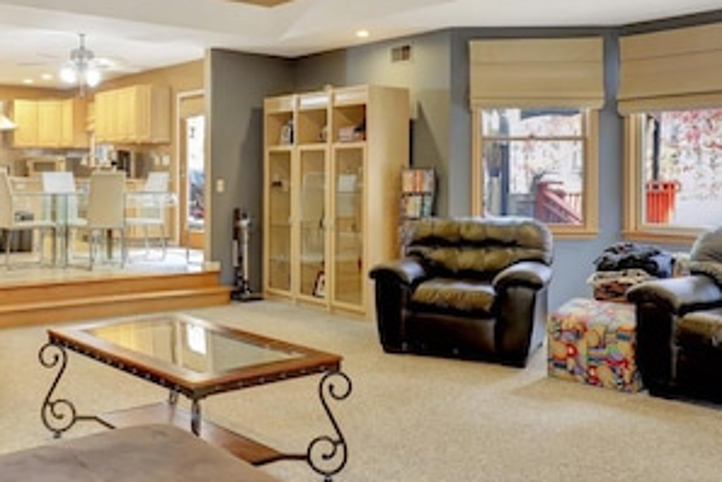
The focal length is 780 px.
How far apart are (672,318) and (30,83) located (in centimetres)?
918

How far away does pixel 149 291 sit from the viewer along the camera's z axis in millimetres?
7096

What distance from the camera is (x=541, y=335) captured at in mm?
5645

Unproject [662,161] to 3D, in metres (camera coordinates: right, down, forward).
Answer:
(2.47, -0.69, 6.77)

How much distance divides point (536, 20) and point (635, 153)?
4.63 feet

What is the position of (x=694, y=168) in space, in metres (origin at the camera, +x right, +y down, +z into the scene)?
(2.66, -0.61, 6.63)

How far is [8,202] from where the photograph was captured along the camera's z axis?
7.42 meters

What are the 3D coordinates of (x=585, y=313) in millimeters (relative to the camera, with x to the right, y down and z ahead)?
(1363, 434, 5064)

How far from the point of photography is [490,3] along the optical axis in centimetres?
580

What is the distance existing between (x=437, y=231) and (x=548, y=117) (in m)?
1.74

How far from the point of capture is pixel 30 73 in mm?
9694

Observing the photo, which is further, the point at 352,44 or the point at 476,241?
the point at 352,44

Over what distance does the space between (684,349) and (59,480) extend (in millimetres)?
3709

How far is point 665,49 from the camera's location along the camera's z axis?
6403mm

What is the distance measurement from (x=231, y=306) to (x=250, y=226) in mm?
917

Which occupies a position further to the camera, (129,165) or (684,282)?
(129,165)

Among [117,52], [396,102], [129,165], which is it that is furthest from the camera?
[129,165]

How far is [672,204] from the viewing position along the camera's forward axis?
22.1ft

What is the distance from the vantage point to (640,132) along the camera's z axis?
677 cm

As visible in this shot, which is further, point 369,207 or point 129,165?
point 129,165

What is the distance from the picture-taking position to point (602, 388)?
490cm

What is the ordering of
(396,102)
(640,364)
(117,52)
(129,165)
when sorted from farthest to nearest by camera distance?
(129,165) > (117,52) > (396,102) > (640,364)

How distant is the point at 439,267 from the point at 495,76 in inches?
74.4
